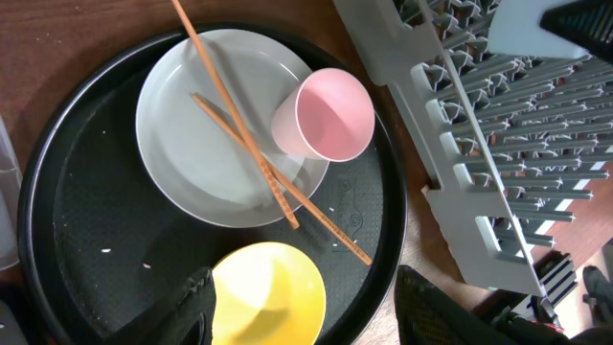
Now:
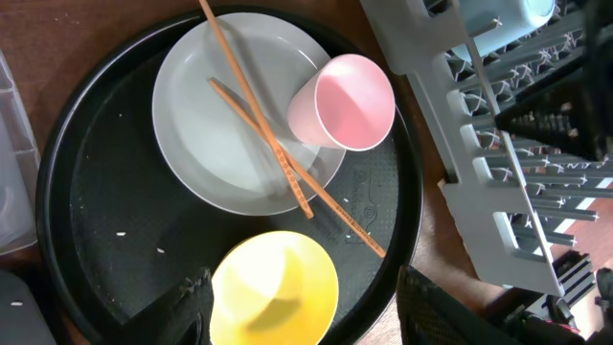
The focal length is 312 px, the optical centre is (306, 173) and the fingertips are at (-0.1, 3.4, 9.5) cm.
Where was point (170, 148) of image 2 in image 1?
[154, 162]
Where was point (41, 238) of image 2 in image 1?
[23, 257]
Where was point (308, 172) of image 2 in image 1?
[293, 184]
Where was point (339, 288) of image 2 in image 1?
[327, 298]
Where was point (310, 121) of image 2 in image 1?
[293, 133]
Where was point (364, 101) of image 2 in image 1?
[345, 113]
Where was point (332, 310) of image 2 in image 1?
[320, 319]
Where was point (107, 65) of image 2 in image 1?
[90, 83]
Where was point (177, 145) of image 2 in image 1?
[162, 159]
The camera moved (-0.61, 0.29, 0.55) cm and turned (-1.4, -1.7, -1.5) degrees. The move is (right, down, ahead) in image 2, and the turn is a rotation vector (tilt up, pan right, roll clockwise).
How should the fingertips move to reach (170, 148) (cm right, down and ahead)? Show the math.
Same point in image 1: (154, 162)
Lens distortion: small
With the camera's turn undone = (154, 162) rotated by (1.4, 1.7, 1.5) degrees = (166, 151)
Disparity in x = 166 − 170 = -4 px, too small to triangulate
Depth ≈ 26.5 cm
Right of the camera ≈ -11.7 cm
Down from the camera ≈ -2.2 cm
From the fingertips = (right, down, depth) − fingertips = (-11.7, -2.2, 26.5) − (-0.1, 3.4, 9.5) = (-11.6, -5.6, 17.0) cm
Would the fingertips close on that exact spot? no
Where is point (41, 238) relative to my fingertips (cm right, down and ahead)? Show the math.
Same point in image 1: (23, 257)
Lens distortion: small
With the camera's turn undone = (23, 257) rotated by (1.4, 1.7, 1.5) degrees = (39, 240)
Disparity in x = 39 − 41 = -2 px, too small to triangulate
Depth ≈ 22.9 cm
Right of the camera ≈ -19.7 cm
Down from the camera ≈ 4.8 cm
From the fingertips = (right, down, depth) − fingertips = (-19.7, 4.8, 22.9) − (-0.1, 3.4, 9.5) = (-19.6, 1.4, 13.4) cm
Would the fingertips close on that exact spot? no
